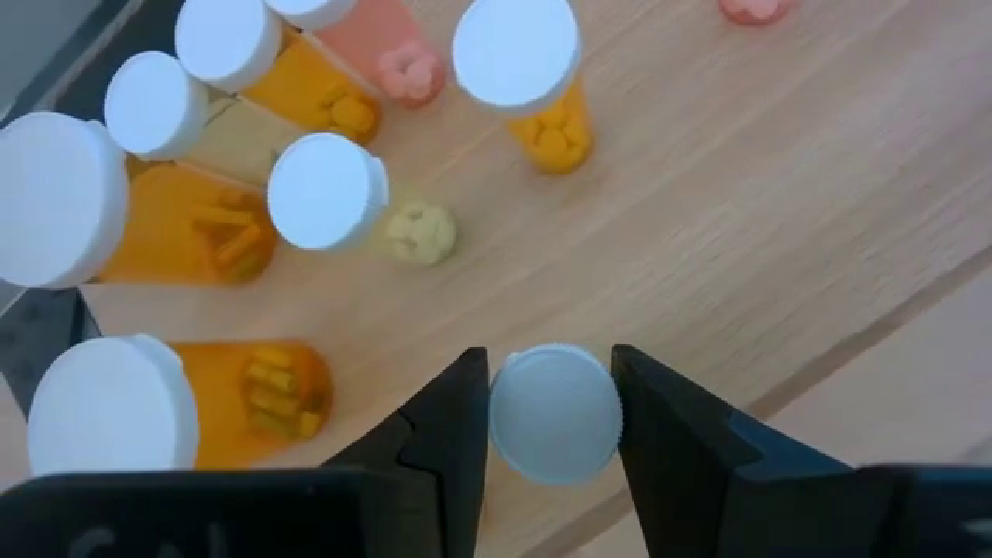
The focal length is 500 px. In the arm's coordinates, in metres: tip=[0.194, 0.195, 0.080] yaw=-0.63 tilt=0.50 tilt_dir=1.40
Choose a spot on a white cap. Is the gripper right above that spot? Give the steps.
White cap: at (64, 192)
Going straight down, the gripper lands at: (547, 371)
Gap right in the picture ~ -0.117 m
Gap up in the picture ~ 0.043 m
Picture right, in the arm's axes = (cos(yaw), sin(yaw)) = (cos(-0.63), sin(-0.63)) = (0.808, -0.589)
Picture up, in the arm's axes = (-sin(yaw), cos(yaw)) = (0.589, 0.808)
Move = gap right * picture right + gap up * picture up = -0.117 * (0.808, -0.589) + 0.043 * (0.589, 0.808) = (-0.069, 0.104) m
New position = tip + move = (0.194, 0.195) + (-0.069, 0.104) = (0.125, 0.299) m
Distance to move = sqrt((-0.069)**2 + 0.104**2) = 0.125 m
Lined up (within 0.02 m)? 0.125 >= 0.02, so no
